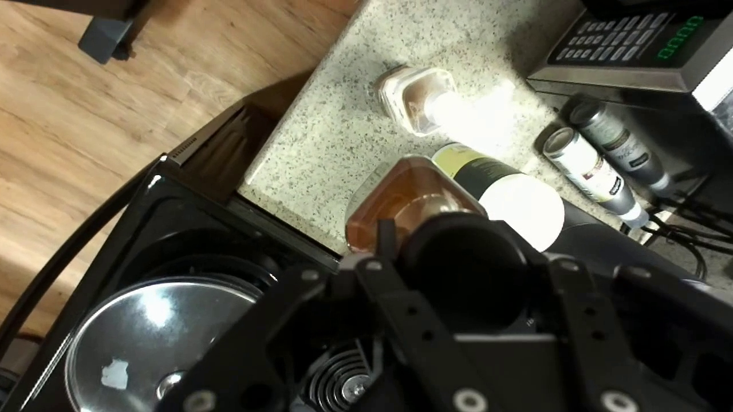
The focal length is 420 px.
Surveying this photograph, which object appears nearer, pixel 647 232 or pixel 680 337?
pixel 680 337

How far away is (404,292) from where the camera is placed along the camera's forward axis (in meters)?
0.106

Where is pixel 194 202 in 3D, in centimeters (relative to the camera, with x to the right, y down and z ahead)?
(-21.4, -0.5, 51.6)

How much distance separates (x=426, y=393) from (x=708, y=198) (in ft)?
2.484

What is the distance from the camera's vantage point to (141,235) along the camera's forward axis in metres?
0.519

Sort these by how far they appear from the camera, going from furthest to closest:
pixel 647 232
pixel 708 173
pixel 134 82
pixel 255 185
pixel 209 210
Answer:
pixel 134 82
pixel 647 232
pixel 708 173
pixel 255 185
pixel 209 210

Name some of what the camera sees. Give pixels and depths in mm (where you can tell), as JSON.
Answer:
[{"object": "dark cap", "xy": [464, 269], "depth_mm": 141}, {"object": "bottle", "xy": [401, 195]}]

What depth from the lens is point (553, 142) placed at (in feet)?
1.996

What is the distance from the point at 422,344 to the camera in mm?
86

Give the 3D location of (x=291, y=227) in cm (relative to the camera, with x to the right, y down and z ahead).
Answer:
(-11.2, 3.0, 60.3)

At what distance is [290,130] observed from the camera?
22.07 inches

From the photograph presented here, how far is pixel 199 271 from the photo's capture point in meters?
0.543

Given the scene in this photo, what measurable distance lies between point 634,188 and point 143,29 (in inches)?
51.36

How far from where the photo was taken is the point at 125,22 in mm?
1117

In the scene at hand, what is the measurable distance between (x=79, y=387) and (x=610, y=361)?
580mm

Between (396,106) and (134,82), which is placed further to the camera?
(134,82)

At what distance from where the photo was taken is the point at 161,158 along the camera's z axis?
53.1 centimetres

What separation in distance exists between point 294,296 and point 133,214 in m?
0.474
